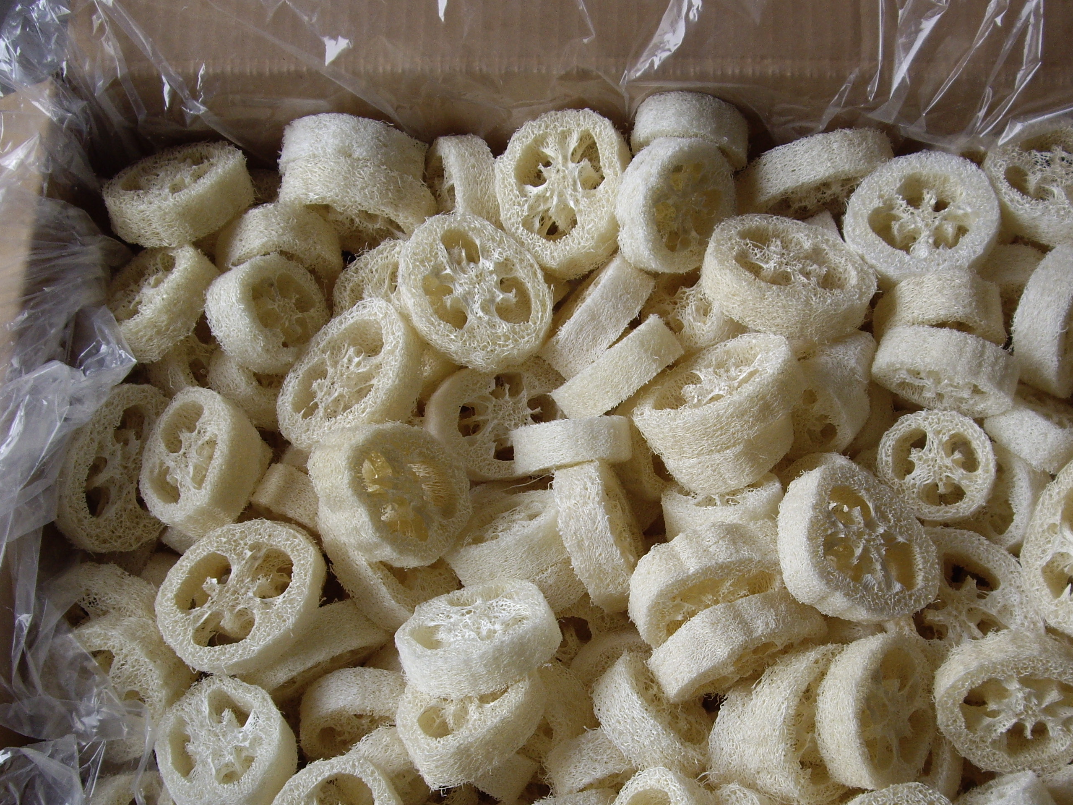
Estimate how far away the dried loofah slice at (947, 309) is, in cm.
74.9
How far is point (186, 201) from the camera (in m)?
0.764
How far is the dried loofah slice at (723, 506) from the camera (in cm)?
70.0
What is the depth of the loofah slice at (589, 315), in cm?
70.5
